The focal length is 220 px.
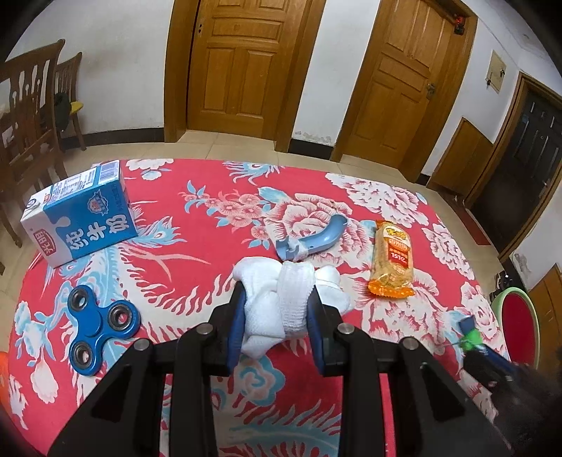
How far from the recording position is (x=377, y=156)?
186.8 cm

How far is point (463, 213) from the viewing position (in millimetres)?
1714

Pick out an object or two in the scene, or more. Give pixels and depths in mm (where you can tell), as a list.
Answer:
- orange snack packet [392,258]: 182 mm
- blue fidget spinner [97,329]
- white crumpled cloth [288,299]: 103 mm
- blue milk carton [79,218]

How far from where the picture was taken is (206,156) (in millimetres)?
1358

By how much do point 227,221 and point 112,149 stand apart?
184.1 cm

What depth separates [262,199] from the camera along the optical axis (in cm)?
23.9

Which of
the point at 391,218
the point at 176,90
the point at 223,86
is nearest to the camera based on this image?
the point at 391,218

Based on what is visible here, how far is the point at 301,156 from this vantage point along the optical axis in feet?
5.29

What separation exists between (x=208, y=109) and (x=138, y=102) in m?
0.60

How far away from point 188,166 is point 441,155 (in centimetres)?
230.5

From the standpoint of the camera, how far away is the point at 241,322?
0.307 ft

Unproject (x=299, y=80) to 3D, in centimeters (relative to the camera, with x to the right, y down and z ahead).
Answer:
(13.9, -102.9, 119.3)

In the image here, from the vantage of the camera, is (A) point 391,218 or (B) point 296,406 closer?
(B) point 296,406

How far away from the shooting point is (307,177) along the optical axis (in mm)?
292

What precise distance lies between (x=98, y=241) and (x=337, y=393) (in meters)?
0.23

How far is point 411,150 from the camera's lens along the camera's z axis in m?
1.75

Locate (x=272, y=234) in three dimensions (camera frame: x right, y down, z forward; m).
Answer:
(-0.006, 0.001, 0.205)

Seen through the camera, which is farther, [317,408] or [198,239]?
[198,239]
